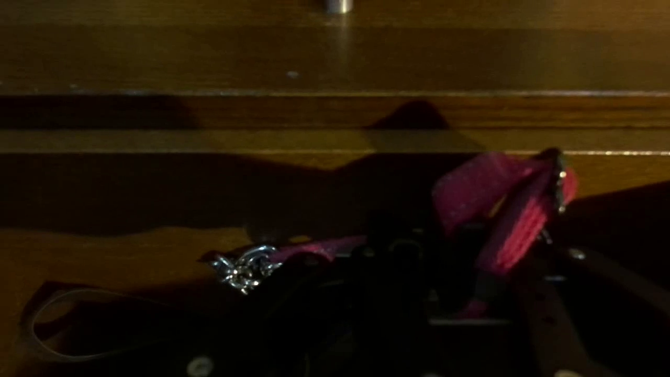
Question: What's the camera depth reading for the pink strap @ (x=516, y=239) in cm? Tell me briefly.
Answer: Around 11.5 centimetres.

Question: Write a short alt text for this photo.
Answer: A pink strap and a shiny metal chain lie among dark items against brown wood in dim light.

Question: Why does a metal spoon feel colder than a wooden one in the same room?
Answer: Metal conducts heat away from your hand faster than wood does, so it feels colder even at the same temperature.

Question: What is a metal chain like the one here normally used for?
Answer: A metal chain is normally used to link, fasten or hold things together.

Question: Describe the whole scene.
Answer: The photo is dimly lit and shows brown wooden surfaces with deep shadows across them. Toward the bottom is a jumble of dark items, with a bright woven band looped on the right and some silvery links to its left. Much of the lower part is too dark to make out clearly.

